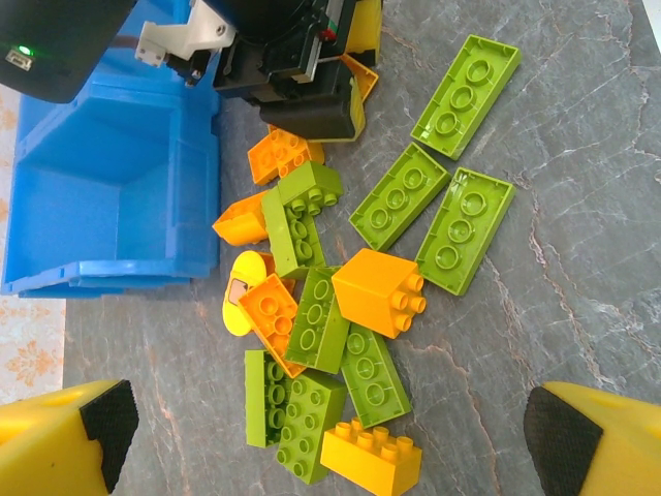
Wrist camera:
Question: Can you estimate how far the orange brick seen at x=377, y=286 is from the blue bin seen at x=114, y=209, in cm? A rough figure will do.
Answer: A straight line from the blue bin seen at x=114, y=209 to the orange brick seen at x=377, y=286 would be 42 centimetres long.

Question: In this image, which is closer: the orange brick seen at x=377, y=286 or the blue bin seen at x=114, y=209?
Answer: Between the orange brick seen at x=377, y=286 and the blue bin seen at x=114, y=209, the one more in the foreground is the orange brick.

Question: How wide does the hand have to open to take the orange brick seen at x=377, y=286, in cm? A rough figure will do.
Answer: The estimated width of the orange brick seen at x=377, y=286 is 5 centimetres.

